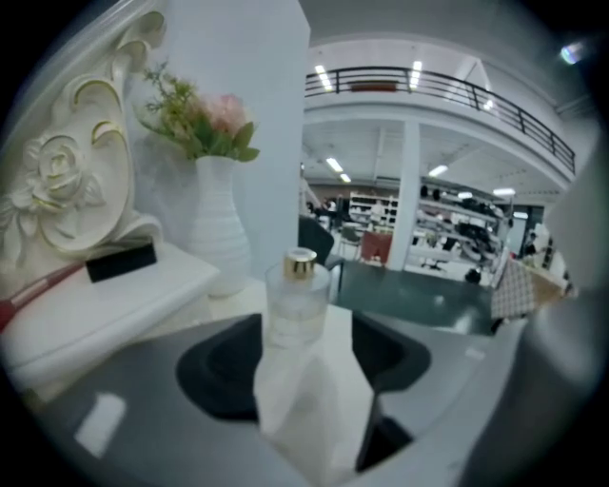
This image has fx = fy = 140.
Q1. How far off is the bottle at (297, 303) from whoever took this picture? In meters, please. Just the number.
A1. 0.11

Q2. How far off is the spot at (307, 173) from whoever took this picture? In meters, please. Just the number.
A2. 4.31

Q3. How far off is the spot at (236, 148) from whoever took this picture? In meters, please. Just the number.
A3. 0.17

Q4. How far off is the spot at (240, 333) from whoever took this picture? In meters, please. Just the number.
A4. 0.06

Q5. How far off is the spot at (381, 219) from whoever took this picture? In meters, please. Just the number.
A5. 3.68

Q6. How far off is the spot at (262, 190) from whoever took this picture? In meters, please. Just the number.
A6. 0.36

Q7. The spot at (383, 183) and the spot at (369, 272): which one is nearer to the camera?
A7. spot at (369, 272)

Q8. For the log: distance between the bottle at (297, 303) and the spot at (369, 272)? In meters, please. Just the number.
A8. 2.32

